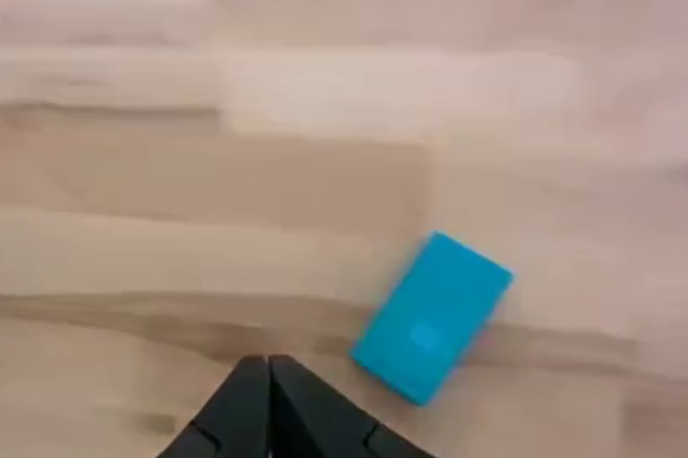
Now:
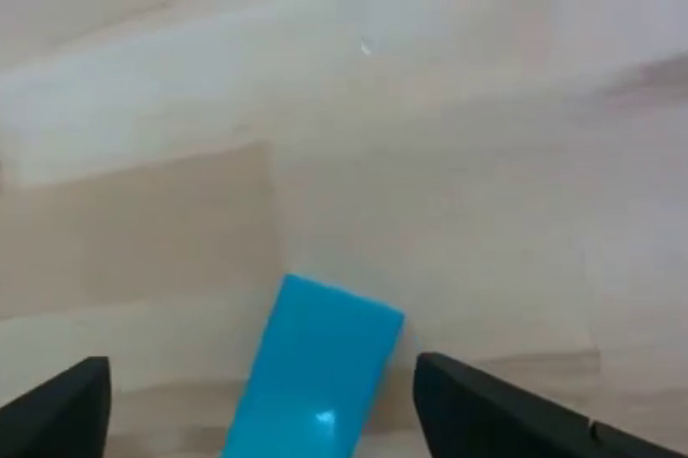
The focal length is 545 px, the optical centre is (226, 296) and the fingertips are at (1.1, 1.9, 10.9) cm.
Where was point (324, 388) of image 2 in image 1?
[445, 317]
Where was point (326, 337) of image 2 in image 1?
[455, 280]
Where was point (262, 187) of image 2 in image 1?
[420, 173]
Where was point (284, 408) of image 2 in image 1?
[410, 325]
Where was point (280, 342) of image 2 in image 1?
[418, 277]
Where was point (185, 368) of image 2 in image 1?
[322, 288]
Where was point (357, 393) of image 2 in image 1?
[468, 325]
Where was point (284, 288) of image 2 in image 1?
[432, 241]
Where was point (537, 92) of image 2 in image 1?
[635, 159]
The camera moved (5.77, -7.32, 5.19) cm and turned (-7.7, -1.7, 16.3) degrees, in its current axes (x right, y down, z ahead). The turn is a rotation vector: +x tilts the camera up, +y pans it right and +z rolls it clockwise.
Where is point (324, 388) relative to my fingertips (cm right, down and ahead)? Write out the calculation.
Match in image 1: (445, 317)
Lens distortion: small
Without the rotation = (445, 317) rotated by (7.7, 1.7, -16.3) degrees = (453, 178)
Shift in y = 178 - 388 = -210 px
Pixels from centre = 178 - 296 = -118 px
Depth = (focal length · move down - pixels from centre · move ahead) / shift = (545 · (-7.32) - (-118) · 5.19) / (-210) = (-3989.4 - (-612.42)) / (-210) = -3376.98 / (-210) = 16.1 cm
Right of the camera = (x - centre x) · depth / focal length = (324 - 226) · 16.1 / 545 = 2.9 cm
Down from the camera = (y - centre y) · depth / focal length = (388 - 296) · 16.1 / 545 = 2.7 cm
From the fingertips = (right, down, depth) - fingertips = (2.9, 2.7, 16.1) - (1.1, 1.9, 10.9) = (1.8, 0.8, 5.2) cm
If I closed now, would that point be between the fingertips? no
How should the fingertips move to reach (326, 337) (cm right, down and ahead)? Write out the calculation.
Match in image 1: (455, 280)
Lens distortion: small
Without the rotation = (455, 280) rotated by (7.7, 1.7, -16.3) degrees = (454, 138)
Shift in y = 138 - 337 = -199 px
Pixels from centre = 138 - 296 = -158 px
Depth = (focal length · move down - pixels from centre · move ahead) / shift = (545 · (-7.32) - (-158) · 5.19) / (-199) = (-3989.4 - (-820.02)) / (-199) = -3169.38 / (-199) = 15.9 cm
Right of the camera = (x - centre x) · depth / focal length = (326 - 226) · 15.9 / 545 = 2.9 cm
Down from the camera = (y - centre y) · depth / focal length = (337 - 296) · 15.9 / 545 = 1.2 cm
From the fingertips = (right, down, depth) - fingertips = (2.9, 1.2, 15.9) - (1.1, 1.9, 10.9) = (1.8, -0.7, 5.0) cm
If I closed now, would that point be between the fingertips? no
